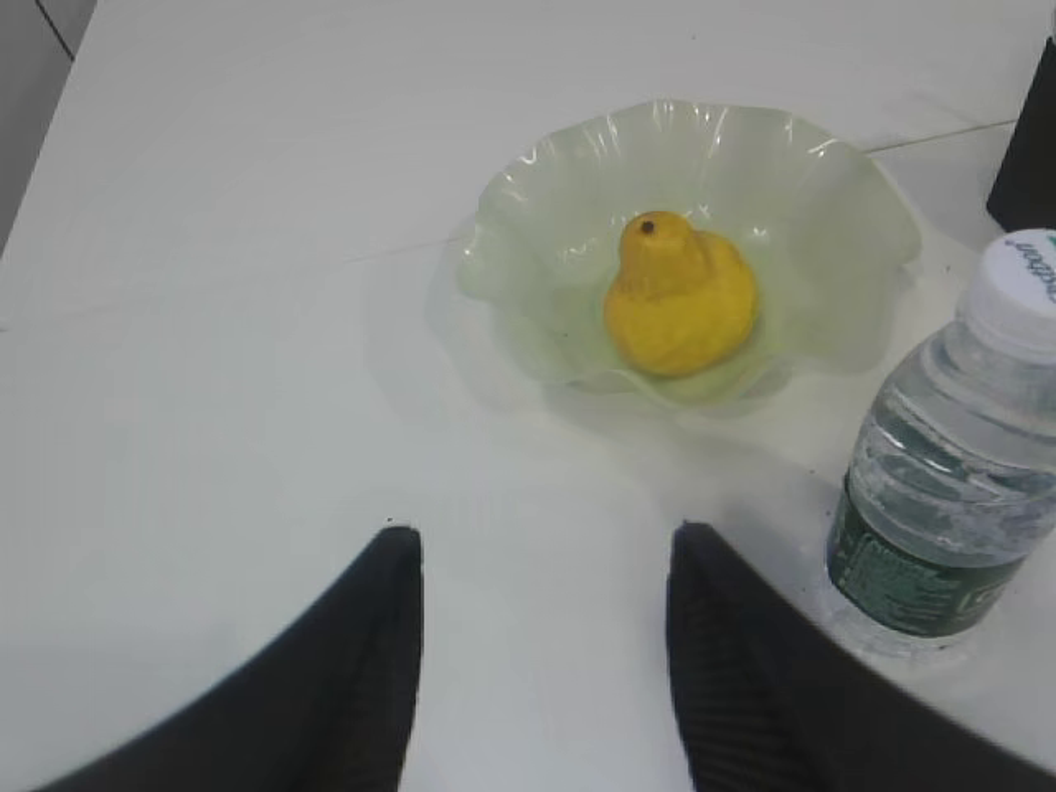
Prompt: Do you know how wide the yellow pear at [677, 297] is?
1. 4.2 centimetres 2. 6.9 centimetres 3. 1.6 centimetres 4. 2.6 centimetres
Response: 2

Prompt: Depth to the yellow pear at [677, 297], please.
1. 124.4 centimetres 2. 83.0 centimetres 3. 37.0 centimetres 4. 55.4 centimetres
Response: 3

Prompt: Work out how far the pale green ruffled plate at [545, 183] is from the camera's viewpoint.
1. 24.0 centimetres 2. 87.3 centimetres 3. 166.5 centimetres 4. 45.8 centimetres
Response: 4

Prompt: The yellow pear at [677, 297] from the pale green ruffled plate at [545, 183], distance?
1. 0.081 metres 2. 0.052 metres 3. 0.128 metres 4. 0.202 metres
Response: 3

